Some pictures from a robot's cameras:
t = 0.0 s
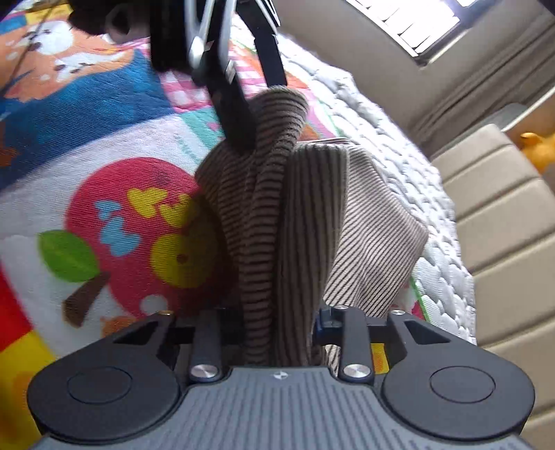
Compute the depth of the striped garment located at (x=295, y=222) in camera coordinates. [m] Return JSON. {"estimate_m": 0.110}
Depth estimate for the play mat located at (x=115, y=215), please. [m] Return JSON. {"estimate_m": 0.149}
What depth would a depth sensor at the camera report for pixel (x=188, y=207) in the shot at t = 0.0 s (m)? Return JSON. {"estimate_m": 0.184}
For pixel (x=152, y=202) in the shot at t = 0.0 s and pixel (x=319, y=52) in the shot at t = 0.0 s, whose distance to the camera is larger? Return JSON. {"estimate": "pixel (x=319, y=52) in the shot at t = 0.0 s"}
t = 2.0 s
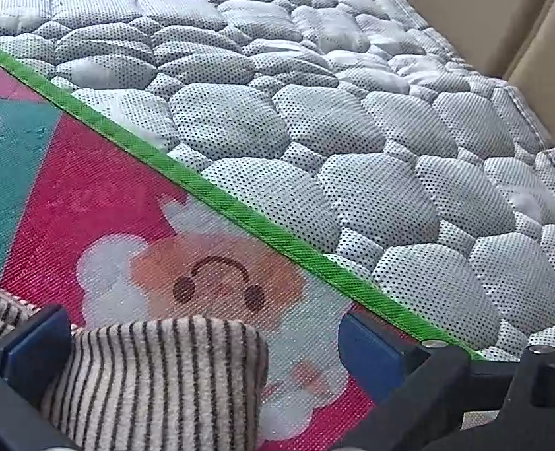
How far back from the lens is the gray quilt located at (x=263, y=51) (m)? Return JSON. {"estimate_m": 0.405}
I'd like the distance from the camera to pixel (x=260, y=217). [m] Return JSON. {"estimate_m": 0.266}
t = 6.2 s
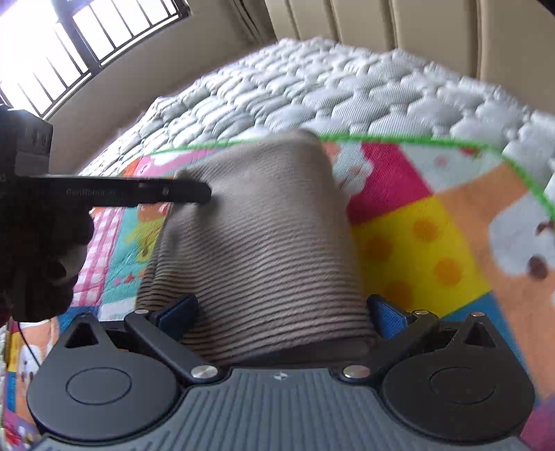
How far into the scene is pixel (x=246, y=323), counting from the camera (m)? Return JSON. {"estimate_m": 0.115}
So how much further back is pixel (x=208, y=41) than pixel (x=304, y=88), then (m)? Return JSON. {"estimate_m": 0.845}
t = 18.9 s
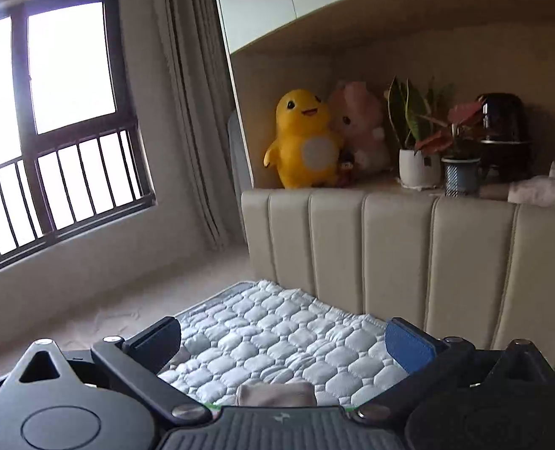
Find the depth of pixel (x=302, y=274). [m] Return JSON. {"estimate_m": 1.012}
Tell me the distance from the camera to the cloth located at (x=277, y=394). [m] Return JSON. {"estimate_m": 0.535}
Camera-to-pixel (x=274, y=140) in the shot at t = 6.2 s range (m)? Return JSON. {"estimate_m": 0.196}
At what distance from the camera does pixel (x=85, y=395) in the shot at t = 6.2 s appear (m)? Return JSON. {"estimate_m": 0.037}
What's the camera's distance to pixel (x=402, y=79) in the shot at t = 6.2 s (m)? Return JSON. {"estimate_m": 0.340}
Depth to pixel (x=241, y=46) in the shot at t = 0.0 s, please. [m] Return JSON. {"estimate_m": 0.376}
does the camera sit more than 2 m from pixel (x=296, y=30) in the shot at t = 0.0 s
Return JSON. {"estimate": false}
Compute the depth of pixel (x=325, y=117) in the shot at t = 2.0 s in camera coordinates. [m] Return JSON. {"estimate_m": 0.352}
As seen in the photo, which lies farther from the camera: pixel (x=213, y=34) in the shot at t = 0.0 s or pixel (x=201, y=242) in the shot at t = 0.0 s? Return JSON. {"estimate": "pixel (x=201, y=242) in the shot at t = 0.0 s"}
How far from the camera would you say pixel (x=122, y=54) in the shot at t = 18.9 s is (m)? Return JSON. {"estimate_m": 1.573}
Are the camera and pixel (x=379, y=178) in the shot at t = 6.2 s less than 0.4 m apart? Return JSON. {"estimate": true}
